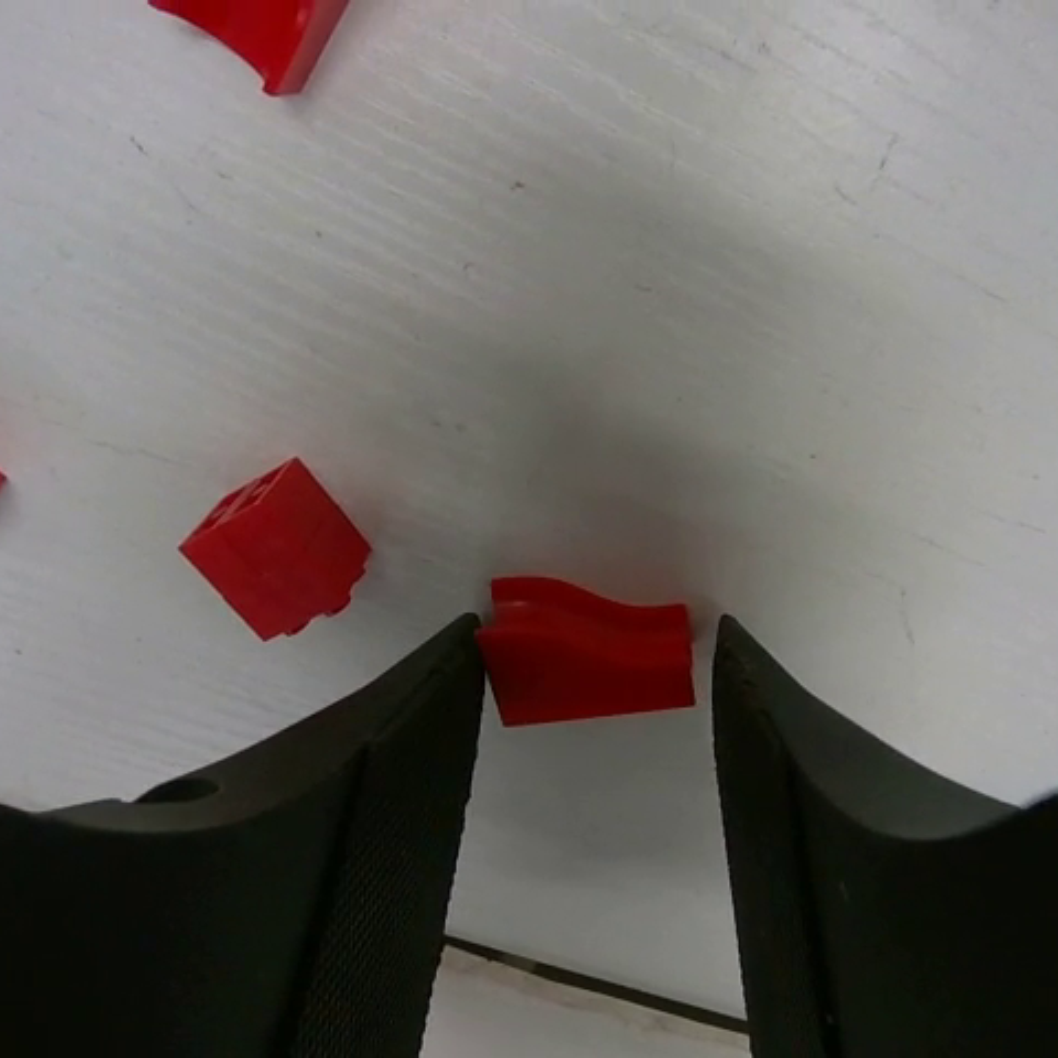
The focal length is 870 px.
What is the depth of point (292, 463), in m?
0.13
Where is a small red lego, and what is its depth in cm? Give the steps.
Pixel: (276, 545)
Edge pixels: (229, 493), (336, 611)
Apparent size = sqrt((336 - 229)**2 + (611 - 493)**2) = 159 px
Physical size ~ 2.4 cm
Depth = focal length * physical size / apparent size = 870 * 2.4 / 159 = 13.1 cm
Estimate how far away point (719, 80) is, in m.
0.11
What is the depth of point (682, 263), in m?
0.12
